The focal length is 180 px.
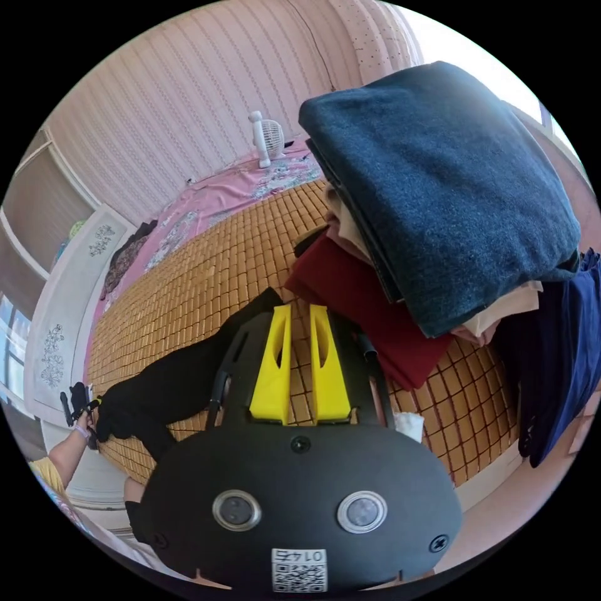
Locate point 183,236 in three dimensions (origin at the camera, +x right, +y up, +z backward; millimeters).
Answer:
(-593, 342, -714)

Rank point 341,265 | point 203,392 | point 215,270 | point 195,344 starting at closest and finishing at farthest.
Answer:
point 341,265 → point 203,392 → point 195,344 → point 215,270

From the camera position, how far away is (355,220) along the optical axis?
15.3cm

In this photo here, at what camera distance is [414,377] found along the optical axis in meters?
0.190

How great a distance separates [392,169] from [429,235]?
0.060 m

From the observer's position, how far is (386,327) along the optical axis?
0.652ft

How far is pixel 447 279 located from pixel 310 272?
0.605ft

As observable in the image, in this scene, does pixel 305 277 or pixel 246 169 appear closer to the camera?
pixel 305 277

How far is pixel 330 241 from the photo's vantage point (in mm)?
245

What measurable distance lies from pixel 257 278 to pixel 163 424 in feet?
1.503

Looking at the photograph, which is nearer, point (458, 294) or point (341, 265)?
point (458, 294)

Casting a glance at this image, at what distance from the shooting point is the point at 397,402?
22.1cm

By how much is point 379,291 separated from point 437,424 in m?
0.231

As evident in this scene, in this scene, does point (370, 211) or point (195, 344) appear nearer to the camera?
point (370, 211)

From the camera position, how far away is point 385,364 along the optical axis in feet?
0.649

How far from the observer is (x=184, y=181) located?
1.302 metres

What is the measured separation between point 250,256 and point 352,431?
0.482m

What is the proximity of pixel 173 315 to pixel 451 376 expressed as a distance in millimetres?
698

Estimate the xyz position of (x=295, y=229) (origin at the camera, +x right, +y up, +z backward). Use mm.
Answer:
(-19, 215, -465)

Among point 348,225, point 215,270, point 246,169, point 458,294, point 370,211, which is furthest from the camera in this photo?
point 246,169

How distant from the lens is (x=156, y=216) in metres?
1.271

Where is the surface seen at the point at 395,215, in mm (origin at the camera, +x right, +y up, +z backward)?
(63, 61, -99)

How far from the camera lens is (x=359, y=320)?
0.690ft
